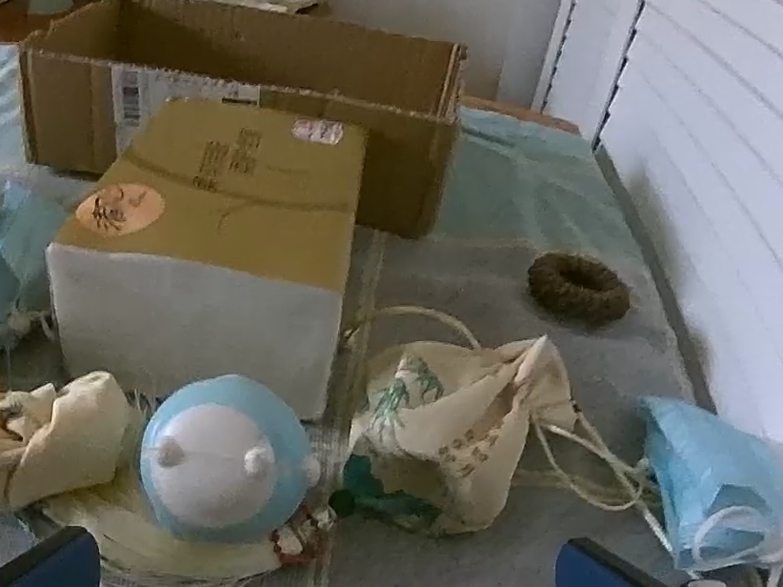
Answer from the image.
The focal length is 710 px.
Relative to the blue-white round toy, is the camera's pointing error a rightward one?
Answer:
yes
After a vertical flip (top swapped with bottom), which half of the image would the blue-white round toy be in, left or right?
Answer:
left
